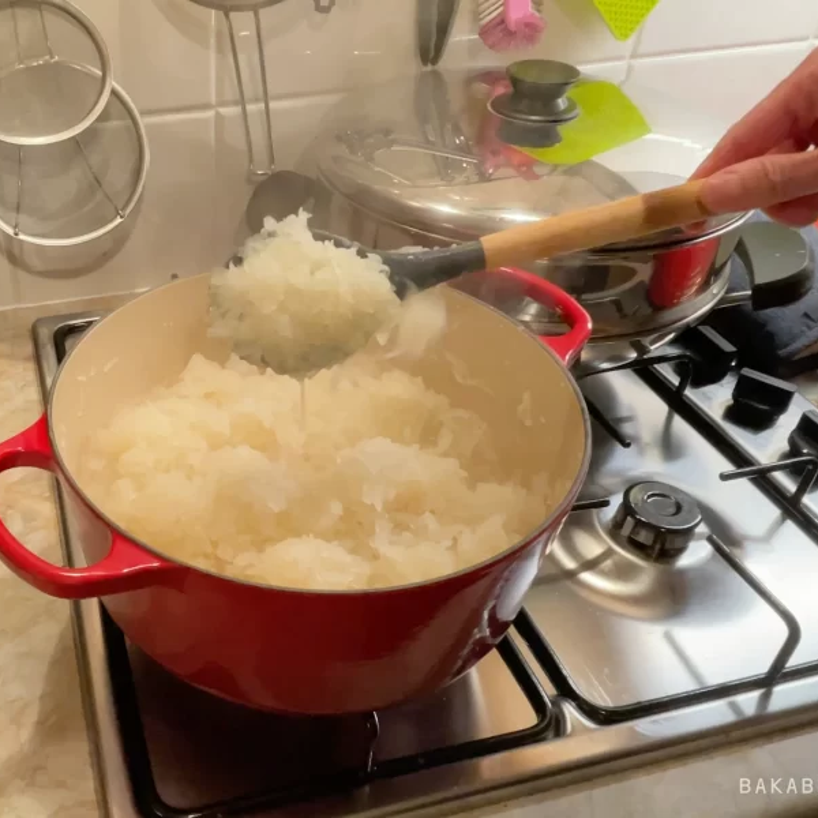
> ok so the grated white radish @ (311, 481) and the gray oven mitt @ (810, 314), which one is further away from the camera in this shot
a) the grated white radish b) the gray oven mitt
b
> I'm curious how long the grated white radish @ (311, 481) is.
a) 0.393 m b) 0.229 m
b
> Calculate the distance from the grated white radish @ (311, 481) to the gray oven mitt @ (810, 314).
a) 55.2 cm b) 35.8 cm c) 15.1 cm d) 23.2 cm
b
